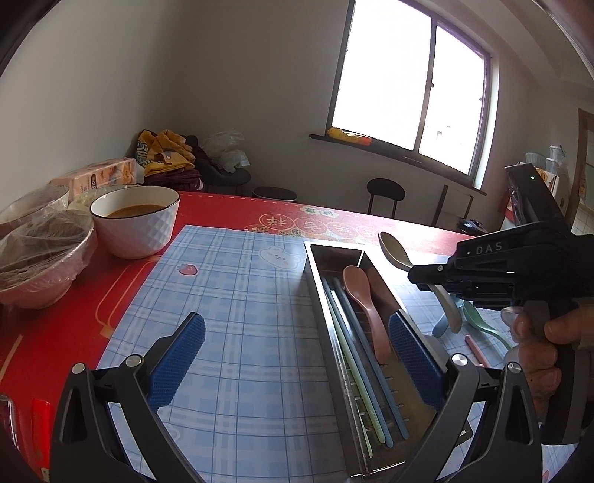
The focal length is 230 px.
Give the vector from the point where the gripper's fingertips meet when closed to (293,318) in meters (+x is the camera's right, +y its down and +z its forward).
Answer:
(-0.001, 0.042, 0.108)

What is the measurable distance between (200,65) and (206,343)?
136.7cm

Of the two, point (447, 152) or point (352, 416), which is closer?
point (352, 416)

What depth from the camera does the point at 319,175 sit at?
1.265m

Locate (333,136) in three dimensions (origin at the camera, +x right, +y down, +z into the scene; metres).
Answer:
(0.218, -0.623, 1.172)

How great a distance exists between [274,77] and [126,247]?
1186 mm

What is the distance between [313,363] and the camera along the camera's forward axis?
0.621 feet

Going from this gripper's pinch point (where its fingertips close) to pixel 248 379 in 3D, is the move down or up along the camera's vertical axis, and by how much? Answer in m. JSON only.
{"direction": "down", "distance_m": 0.074}

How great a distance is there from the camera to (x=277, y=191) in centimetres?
119.1

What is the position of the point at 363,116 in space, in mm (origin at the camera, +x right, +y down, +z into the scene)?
(438, -833, 1249)

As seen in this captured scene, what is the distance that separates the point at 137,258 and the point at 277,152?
42.05 inches

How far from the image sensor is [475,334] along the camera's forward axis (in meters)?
0.239

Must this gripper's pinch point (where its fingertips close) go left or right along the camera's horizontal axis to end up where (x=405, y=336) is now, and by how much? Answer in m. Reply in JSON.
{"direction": "right", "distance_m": 0.049}

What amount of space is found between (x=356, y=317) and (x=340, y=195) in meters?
1.163

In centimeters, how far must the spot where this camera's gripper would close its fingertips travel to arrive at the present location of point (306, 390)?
9.0

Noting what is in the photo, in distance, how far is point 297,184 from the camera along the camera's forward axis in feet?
4.172

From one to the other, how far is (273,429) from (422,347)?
0.126m

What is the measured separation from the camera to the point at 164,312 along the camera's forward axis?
0.204m

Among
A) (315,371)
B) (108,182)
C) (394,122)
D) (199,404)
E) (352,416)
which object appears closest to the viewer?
(352,416)

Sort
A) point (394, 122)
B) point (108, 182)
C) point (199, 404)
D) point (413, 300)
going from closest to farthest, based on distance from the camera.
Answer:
1. point (199, 404)
2. point (413, 300)
3. point (108, 182)
4. point (394, 122)

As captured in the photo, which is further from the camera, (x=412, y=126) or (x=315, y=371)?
(x=412, y=126)

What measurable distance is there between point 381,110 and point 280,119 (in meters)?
0.692

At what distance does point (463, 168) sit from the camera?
1.464 m

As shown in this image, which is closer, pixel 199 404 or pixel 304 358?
pixel 199 404

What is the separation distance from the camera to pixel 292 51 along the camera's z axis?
91.7 centimetres

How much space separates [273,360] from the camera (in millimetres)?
186

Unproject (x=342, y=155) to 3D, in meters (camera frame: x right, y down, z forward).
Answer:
(0.269, -0.528, 1.222)
